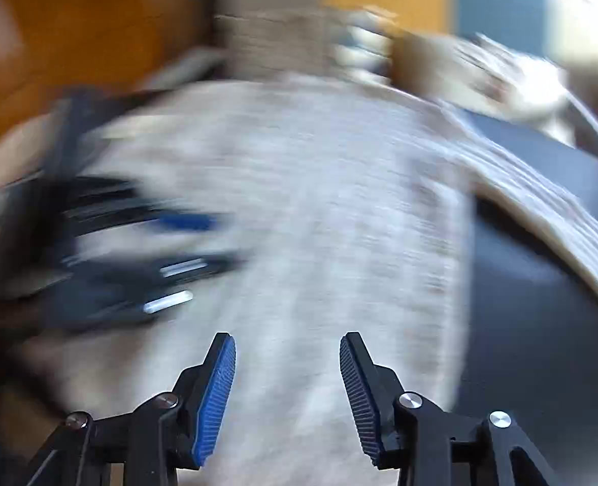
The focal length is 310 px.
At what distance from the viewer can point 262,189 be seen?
0.28 m

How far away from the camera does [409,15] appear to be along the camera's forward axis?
2.404ft

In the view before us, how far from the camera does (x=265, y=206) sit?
26.4cm

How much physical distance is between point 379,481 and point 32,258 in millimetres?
214

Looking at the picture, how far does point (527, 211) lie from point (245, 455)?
0.30 metres

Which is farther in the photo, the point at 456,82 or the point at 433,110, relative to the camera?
the point at 456,82

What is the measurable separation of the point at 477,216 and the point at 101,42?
1.43 m

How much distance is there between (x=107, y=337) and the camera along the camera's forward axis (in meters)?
0.19

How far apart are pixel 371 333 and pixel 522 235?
0.593ft

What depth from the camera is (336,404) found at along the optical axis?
15.2cm

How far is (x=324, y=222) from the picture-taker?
0.25 m

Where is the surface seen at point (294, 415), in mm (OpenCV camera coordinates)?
(-2, 92, 150)

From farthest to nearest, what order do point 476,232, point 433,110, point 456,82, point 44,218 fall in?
1. point 456,82
2. point 433,110
3. point 476,232
4. point 44,218

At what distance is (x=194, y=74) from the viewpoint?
834 mm

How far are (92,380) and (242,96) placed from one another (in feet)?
1.41

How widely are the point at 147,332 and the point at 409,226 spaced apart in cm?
21.1

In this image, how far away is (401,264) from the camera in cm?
21.4

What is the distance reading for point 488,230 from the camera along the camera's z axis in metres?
0.24

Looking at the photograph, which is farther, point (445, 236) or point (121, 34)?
point (121, 34)

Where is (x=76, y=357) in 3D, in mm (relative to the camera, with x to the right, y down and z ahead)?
(-167, 84, 181)

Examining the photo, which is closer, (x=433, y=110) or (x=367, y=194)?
(x=367, y=194)

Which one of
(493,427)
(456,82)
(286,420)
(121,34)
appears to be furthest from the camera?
(121,34)

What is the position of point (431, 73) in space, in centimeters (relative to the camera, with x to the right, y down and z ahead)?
(36.2, -46.1, 70.3)
